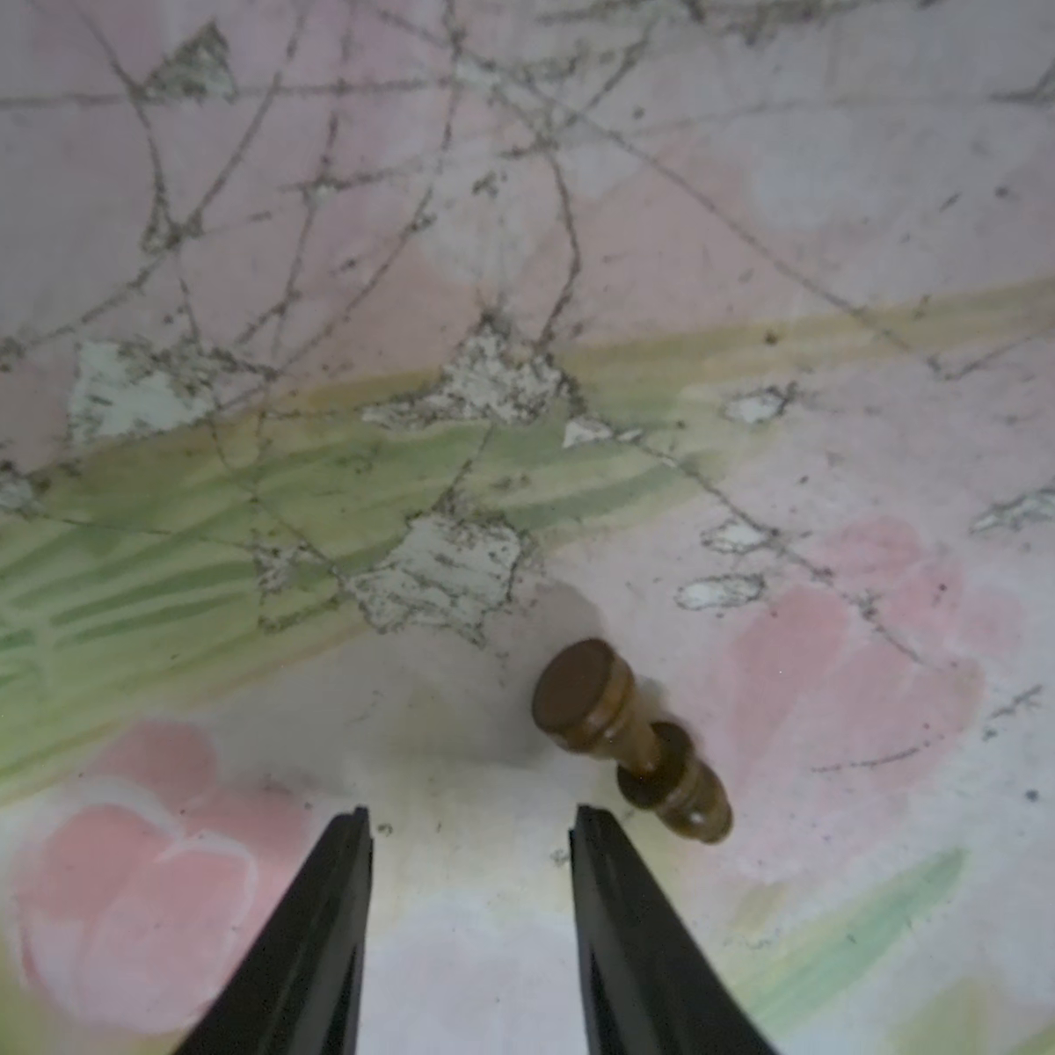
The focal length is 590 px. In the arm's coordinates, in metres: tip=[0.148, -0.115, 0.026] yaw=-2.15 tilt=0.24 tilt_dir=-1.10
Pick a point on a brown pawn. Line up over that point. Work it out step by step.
Brown pawn: pixel (585, 709)
Spot straight below the gripper: (464, 784)
Gap right in the picture ≈ 0.017 m
Gap up in the picture ≈ 0.021 m
Picture right, in the arm's axes = (cos(yaw), sin(yaw)) = (cos(-2.15), sin(-2.15)) = (-0.547, -0.837)
Picture up, in the arm's axes = (-sin(yaw), cos(yaw)) = (0.837, -0.547)
Move = gap right · picture right + gap up · picture up = 0.017 · (-0.547, -0.837) + 0.021 · (0.837, -0.547) = (0.008, -0.026) m
Goal = tip + move = (0.148, -0.115) + (0.008, -0.026) = (0.156, -0.141) m
Length of the move = √(0.008² + (-0.026)²) = 0.027 m
Lined up before the move (within 0.02 m)? 0.027 ≥ 0.02, so no
